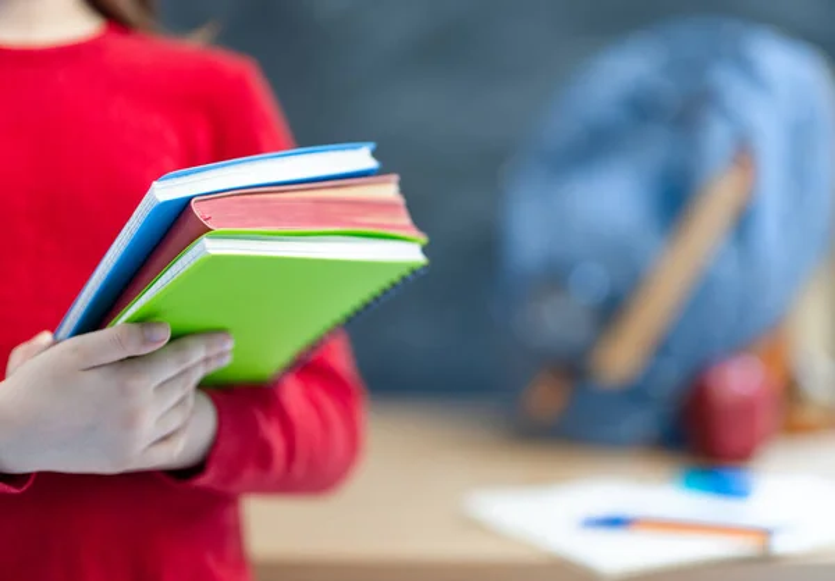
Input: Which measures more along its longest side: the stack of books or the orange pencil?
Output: The stack of books, I'd say.
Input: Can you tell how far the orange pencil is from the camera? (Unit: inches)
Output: About 56.2 inches from the camera.
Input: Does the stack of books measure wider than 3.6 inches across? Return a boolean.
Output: True
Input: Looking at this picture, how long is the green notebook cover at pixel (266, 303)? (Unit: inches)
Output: It measures roughly 7.2 inches.
